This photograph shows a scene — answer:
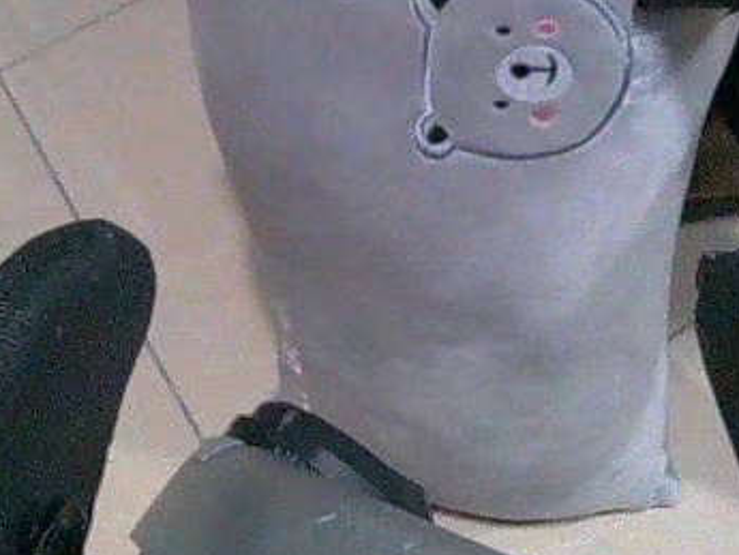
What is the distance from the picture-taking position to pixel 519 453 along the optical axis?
1.683ft

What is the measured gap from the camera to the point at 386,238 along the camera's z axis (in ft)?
1.34

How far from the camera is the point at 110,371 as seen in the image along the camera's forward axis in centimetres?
8.9

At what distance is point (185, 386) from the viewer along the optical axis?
715mm

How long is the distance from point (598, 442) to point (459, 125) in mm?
246

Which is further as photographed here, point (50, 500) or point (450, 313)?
point (450, 313)

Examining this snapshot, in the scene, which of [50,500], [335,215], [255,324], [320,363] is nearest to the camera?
[50,500]

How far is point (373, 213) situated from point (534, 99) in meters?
0.10

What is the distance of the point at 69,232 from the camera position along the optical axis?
0.09 m

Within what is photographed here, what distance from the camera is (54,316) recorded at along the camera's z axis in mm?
76

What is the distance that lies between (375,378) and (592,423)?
127 mm

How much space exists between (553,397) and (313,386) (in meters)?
0.14

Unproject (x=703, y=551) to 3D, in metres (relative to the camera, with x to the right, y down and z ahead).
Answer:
(0.222, 0.181, 0.602)

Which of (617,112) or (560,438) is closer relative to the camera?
(617,112)

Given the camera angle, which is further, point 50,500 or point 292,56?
point 292,56

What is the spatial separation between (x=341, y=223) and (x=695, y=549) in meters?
0.36

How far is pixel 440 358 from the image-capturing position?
18.03 inches

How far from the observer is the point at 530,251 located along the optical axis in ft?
1.30

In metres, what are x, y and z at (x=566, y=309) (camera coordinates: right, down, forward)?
(0.094, 0.015, 0.422)

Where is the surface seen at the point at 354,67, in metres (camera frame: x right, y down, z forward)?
(-0.006, -0.089, 0.364)

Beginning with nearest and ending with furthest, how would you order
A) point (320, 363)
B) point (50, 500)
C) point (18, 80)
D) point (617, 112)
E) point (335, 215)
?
point (50, 500) → point (617, 112) → point (335, 215) → point (320, 363) → point (18, 80)

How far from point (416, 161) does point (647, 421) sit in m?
0.26

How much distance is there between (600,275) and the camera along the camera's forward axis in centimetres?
40.9
